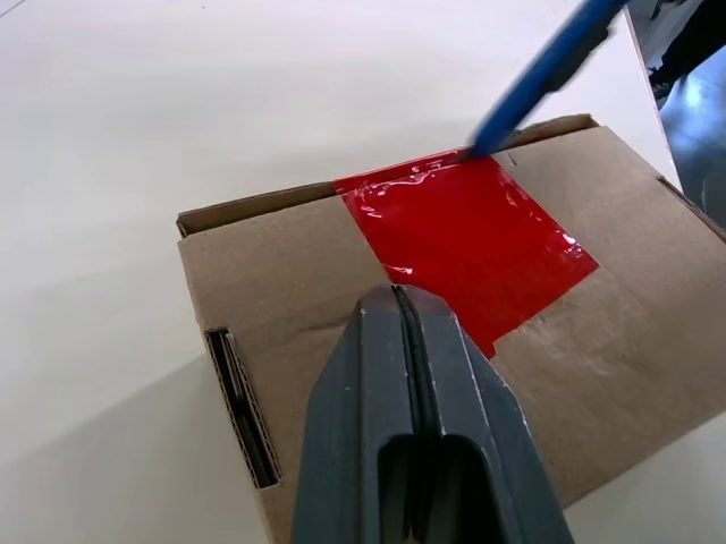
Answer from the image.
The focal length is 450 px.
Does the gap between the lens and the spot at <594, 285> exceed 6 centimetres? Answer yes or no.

yes

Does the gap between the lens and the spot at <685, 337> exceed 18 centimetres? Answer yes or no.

no

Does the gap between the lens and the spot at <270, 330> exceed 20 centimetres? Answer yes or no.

no

